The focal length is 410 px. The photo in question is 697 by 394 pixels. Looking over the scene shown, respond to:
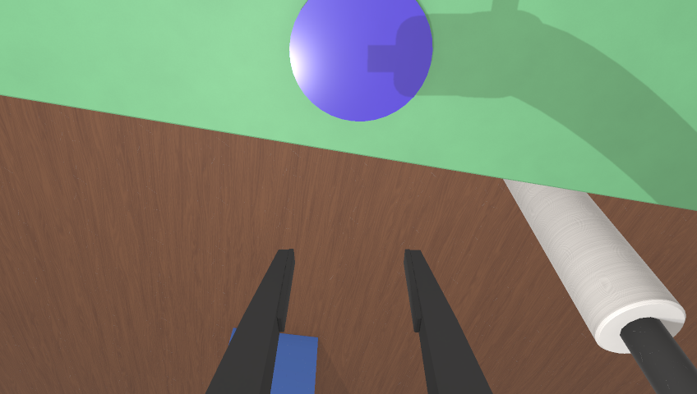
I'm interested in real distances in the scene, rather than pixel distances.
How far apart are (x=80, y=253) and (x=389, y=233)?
44.52 inches

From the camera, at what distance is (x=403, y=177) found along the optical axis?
4.332ft

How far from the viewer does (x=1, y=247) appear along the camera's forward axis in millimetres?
1488

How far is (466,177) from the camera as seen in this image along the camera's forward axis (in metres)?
1.321

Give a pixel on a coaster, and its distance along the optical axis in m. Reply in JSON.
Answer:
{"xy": [361, 55], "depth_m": 0.285}

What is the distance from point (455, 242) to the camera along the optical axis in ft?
4.861

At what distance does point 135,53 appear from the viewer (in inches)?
11.33

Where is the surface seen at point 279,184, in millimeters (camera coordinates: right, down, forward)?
(-225, -41, 1333)

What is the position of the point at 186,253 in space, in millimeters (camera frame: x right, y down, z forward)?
(-592, 206, 1508)

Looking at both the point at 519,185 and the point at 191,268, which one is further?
the point at 191,268

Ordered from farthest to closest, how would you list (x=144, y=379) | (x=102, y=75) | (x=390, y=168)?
1. (x=144, y=379)
2. (x=390, y=168)
3. (x=102, y=75)

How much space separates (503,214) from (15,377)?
2343 millimetres

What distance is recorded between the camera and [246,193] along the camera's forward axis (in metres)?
1.354

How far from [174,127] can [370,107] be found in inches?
41.79

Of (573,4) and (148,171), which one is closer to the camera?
(573,4)

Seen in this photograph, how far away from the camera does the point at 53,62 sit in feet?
0.955

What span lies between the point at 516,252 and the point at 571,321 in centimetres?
51.5

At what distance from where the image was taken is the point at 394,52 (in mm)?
284
